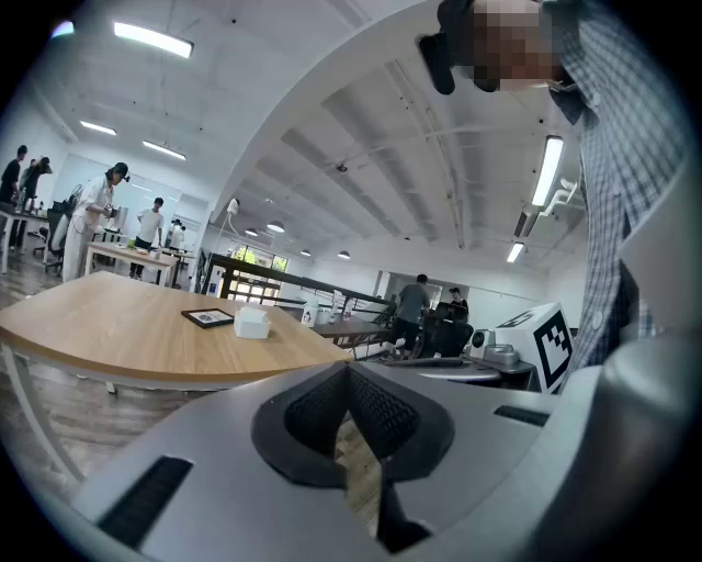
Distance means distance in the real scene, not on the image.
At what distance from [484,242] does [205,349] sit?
602.6 centimetres

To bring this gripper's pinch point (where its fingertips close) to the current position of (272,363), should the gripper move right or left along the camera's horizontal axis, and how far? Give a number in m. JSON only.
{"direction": "left", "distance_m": 0.242}

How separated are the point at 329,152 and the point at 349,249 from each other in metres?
3.744

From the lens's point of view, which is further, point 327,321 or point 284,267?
point 284,267

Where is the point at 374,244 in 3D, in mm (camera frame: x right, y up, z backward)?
(934, 1381, -6125)

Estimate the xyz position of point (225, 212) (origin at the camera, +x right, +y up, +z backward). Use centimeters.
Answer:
(-462.0, 254.4, -505.0)

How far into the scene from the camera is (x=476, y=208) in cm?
301.4

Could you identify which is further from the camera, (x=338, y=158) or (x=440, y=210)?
(x=440, y=210)

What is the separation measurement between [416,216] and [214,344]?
4.928 m

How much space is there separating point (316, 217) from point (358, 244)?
1864 millimetres

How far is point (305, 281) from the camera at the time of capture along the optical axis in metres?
1.576

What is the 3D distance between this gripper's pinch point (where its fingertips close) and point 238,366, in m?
0.435

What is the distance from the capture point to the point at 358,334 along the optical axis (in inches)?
47.41

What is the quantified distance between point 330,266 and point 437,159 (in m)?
4.874

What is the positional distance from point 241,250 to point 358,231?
443.3 centimetres

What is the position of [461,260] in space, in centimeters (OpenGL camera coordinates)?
(357.9, 64.5, -472.1)

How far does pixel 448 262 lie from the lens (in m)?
4.915

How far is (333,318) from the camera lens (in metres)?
1.274

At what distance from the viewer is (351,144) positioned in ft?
8.522

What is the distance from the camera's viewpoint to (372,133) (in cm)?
226.2

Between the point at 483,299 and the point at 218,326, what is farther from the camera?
the point at 483,299

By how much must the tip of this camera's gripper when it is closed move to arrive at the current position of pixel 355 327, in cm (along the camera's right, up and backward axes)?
(4.2, -33.4, -122.4)

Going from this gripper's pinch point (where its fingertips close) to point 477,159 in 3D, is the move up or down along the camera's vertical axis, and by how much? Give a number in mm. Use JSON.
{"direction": "up", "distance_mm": 1962}

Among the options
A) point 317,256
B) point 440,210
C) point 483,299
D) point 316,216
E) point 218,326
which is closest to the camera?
point 218,326

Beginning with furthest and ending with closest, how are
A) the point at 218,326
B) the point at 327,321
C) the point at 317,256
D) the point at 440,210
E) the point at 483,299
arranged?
the point at 317,256
the point at 483,299
the point at 440,210
the point at 327,321
the point at 218,326

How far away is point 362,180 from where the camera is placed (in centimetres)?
361.8

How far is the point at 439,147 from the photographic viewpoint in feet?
6.003
